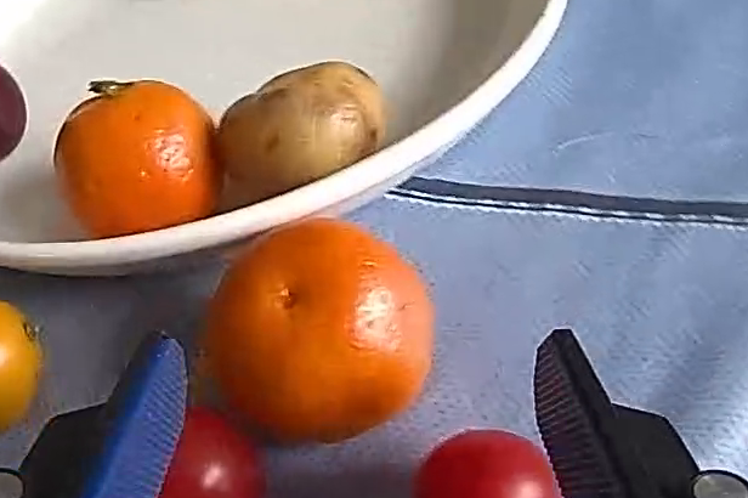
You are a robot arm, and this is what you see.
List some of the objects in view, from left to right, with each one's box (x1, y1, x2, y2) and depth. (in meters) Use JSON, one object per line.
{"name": "small orange fruit", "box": [55, 80, 222, 237], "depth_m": 0.176}
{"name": "small orange fruit", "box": [203, 220, 433, 442], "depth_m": 0.139}
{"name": "brown potato", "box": [217, 62, 386, 200], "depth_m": 0.176}

